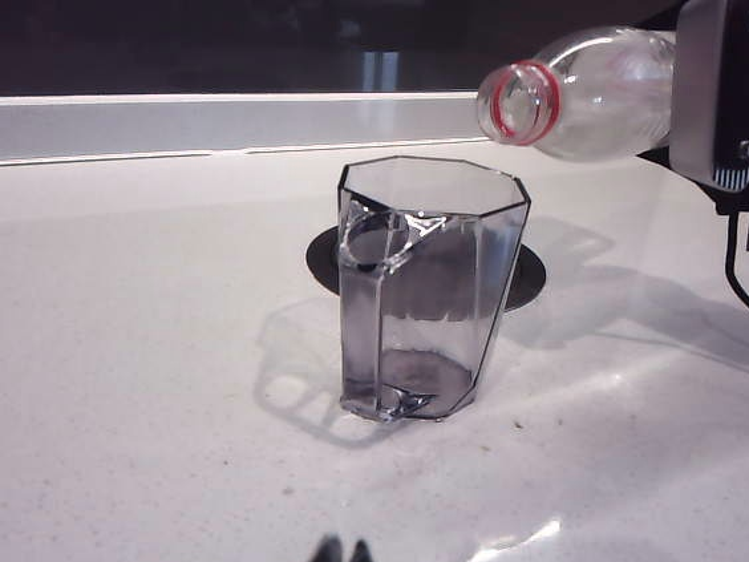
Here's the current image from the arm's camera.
Question: how long the bottle in real life
(in cm) No need to be exact. Answer in JSON.
Answer: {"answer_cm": 8}

